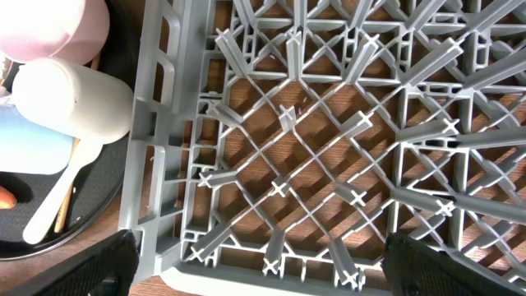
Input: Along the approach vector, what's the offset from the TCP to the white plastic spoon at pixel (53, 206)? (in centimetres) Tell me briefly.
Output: Around 17.1 centimeters forward.
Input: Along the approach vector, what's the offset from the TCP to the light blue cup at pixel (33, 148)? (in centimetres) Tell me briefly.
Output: Around 16.8 centimeters forward.
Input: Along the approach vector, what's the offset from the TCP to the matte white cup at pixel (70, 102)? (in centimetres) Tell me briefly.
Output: Around 14.1 centimeters forward.
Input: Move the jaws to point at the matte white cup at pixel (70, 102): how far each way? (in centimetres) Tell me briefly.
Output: About 15.8 centimeters left and 1.5 centimeters up.
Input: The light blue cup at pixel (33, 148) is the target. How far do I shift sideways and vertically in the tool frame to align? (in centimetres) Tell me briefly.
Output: You'd move 23.0 centimeters left and 4.0 centimeters down.
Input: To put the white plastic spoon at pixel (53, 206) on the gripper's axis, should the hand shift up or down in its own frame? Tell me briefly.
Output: Go down.
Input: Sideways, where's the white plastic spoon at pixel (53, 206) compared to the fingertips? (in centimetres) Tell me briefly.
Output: Close to 23.6 centimeters left.
